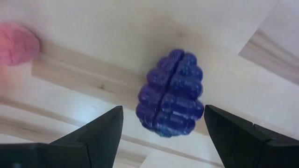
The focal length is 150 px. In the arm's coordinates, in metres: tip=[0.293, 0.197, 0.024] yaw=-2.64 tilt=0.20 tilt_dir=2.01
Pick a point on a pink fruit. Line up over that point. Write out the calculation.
Pink fruit: at (16, 44)
Spot straight below the gripper: (165, 110)
Error right in the picture ≈ -0.097 m
Error up in the picture ≈ 0.044 m
Picture right, in the arm's axes = (cos(yaw), sin(yaw)) = (cos(-2.64), sin(-2.64)) = (-0.877, -0.481)
Picture up, in the arm's axes = (-sin(yaw), cos(yaw)) = (0.481, -0.877)
Move = error right × picture right + error up × picture up = -0.097 × (-0.877, -0.481) + 0.044 × (0.481, -0.877) = (0.106, 0.008) m
Goal = tip + move = (0.293, 0.197) + (0.106, 0.008) = (0.399, 0.205) m
Distance to move = √(0.106² + 0.008²) = 0.106 m
Lined up before moving (within 0.02 m)? 0.106 ≥ 0.02, so no
